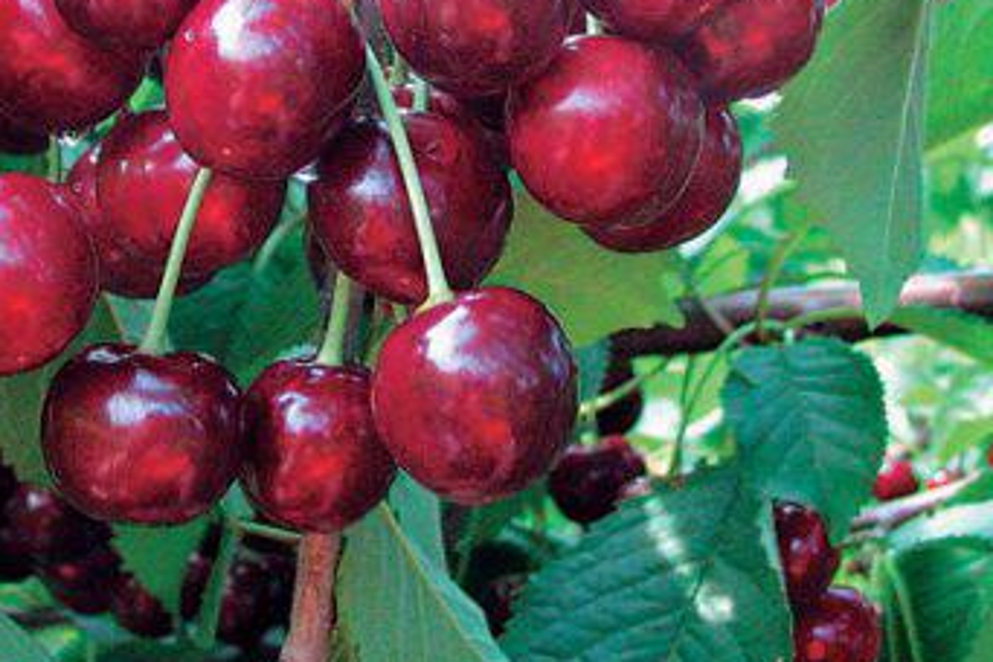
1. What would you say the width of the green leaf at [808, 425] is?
about 33 mm
